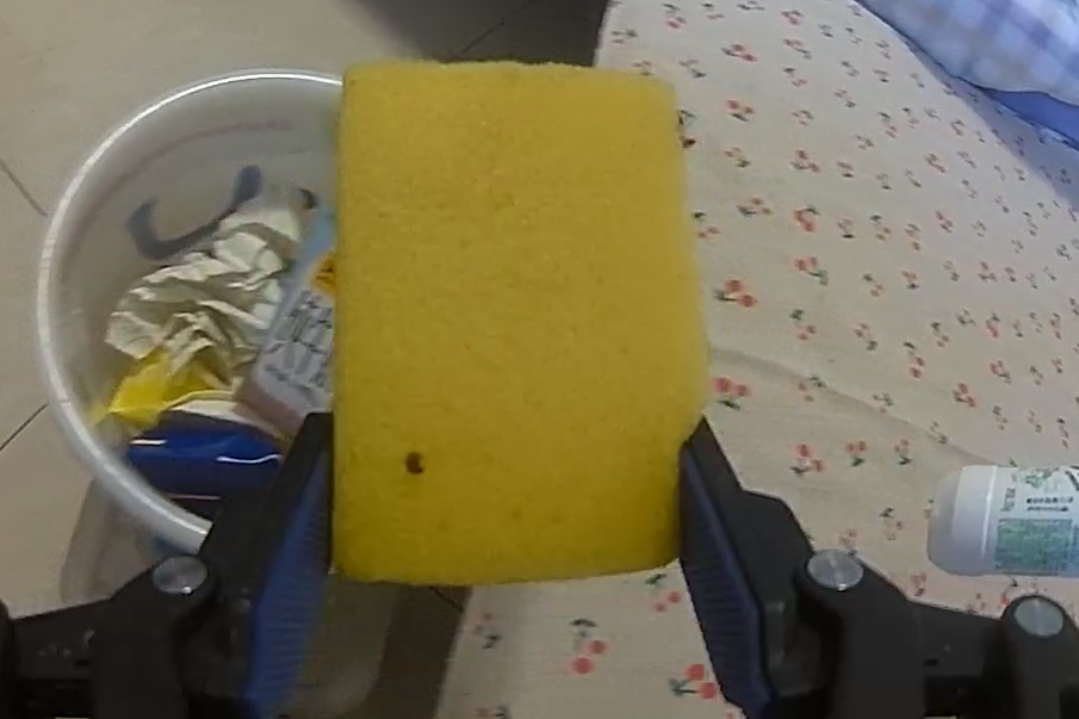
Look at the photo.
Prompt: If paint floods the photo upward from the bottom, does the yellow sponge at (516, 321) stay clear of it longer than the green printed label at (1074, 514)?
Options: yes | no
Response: yes

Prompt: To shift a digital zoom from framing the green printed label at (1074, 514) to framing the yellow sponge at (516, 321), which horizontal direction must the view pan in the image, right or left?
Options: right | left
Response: left

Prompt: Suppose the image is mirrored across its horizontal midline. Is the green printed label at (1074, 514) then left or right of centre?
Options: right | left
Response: right

